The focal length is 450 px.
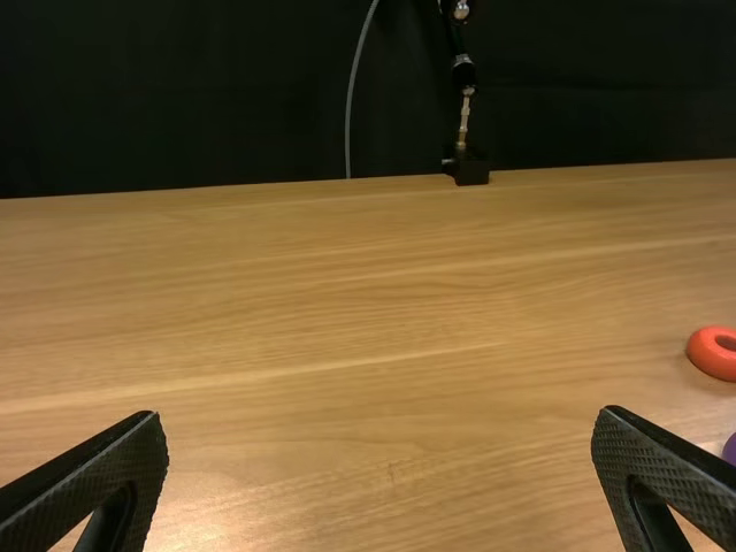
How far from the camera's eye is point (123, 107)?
0.58 meters

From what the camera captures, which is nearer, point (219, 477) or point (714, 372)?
point (219, 477)

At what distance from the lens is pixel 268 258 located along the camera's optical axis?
431mm

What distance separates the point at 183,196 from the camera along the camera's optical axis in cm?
55.1

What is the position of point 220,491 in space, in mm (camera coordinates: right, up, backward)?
(-79, -114, -233)

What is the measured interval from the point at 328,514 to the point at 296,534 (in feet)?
0.06

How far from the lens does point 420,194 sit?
0.57m

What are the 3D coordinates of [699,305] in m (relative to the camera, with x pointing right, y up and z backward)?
(0.282, -0.027, -0.383)

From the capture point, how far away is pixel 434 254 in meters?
0.45

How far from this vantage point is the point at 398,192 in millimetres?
574

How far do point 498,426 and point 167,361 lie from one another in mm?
224

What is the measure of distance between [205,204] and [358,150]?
0.809ft

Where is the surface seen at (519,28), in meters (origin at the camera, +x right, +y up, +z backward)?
(0.215, 0.358, -0.650)

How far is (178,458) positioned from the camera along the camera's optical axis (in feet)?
0.82

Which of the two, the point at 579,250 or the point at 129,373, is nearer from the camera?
the point at 129,373

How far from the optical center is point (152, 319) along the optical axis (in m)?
0.35

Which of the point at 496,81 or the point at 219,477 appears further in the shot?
the point at 496,81

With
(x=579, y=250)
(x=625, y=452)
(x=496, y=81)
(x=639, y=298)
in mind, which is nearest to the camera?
(x=625, y=452)

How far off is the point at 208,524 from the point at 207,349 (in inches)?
5.18

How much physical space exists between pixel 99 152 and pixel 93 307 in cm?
33.4

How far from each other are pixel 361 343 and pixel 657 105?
0.72m

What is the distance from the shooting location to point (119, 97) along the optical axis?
0.57 m

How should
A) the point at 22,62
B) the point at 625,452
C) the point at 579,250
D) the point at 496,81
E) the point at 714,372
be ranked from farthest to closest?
the point at 496,81 > the point at 22,62 > the point at 579,250 > the point at 714,372 > the point at 625,452
